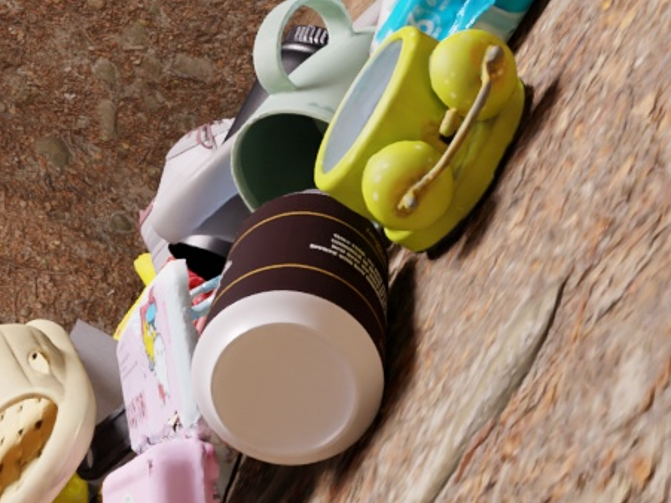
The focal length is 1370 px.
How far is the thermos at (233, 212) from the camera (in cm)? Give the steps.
Edges: (320, 22), (192, 269)
Actual size parallel to the image plane ≈ 19.1 cm
Size in the image = √((320 - 192)² + (269 - 22)²) = 278 px
Distance from the camera = focal length · actual size / size in the image = 1370 · 19.1 / 278 = 94.1 cm
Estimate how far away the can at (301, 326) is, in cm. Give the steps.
Edges: (291, 193), (289, 465)
Actual size parallel to the image plane ≈ 11.0 cm
Size in the image = √((291 - 289)² + (465 - 193)²) = 272 px
Distance from the camera = focal length · actual size / size in the image = 1370 · 11.0 / 272 = 55.4 cm
